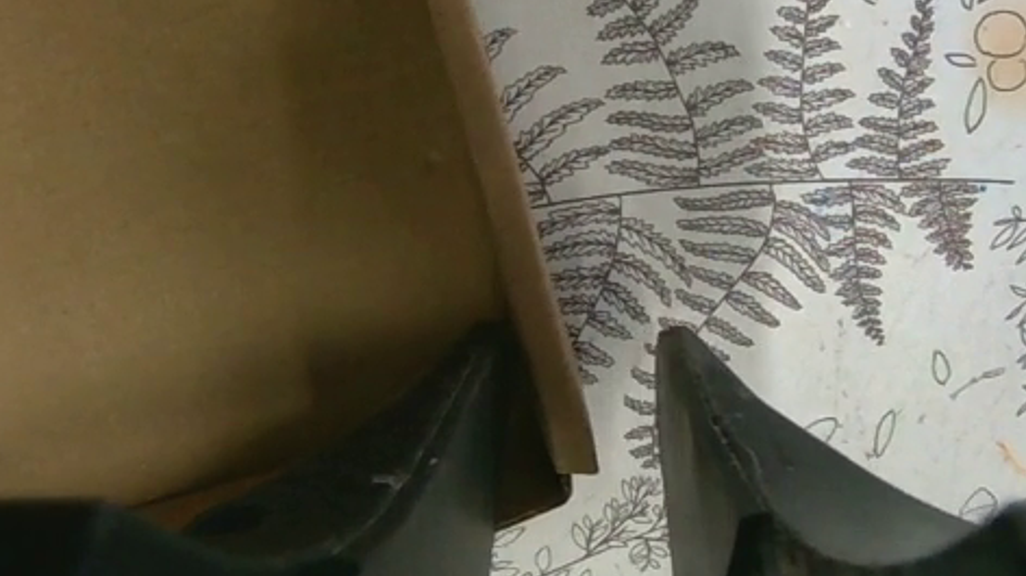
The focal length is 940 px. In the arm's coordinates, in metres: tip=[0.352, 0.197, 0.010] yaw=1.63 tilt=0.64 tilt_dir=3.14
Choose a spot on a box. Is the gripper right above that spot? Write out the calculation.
Box: pixel (90, 216)
Where the gripper would land: (577, 325)
Error right in the picture ≈ -0.076 m
Error up in the picture ≈ 0.018 m
Picture right, in the arm's axes = (cos(yaw), sin(yaw)) = (cos(1.63), sin(1.63)) = (-0.059, 0.998)
Picture up, in the arm's axes = (-sin(yaw), cos(yaw)) = (-0.998, -0.059)
Move = error right × picture right + error up × picture up = -0.076 × (-0.059, 0.998) + 0.018 × (-0.998, -0.059) = (-0.013, -0.077) m
Target = tip + move = (0.352, 0.197) + (-0.013, -0.077) = (0.339, 0.120) m
Distance to move = √((-0.013)² + (-0.077)²) = 0.078 m
Lined up (within 0.02 m)? 0.078 ≥ 0.02, so no
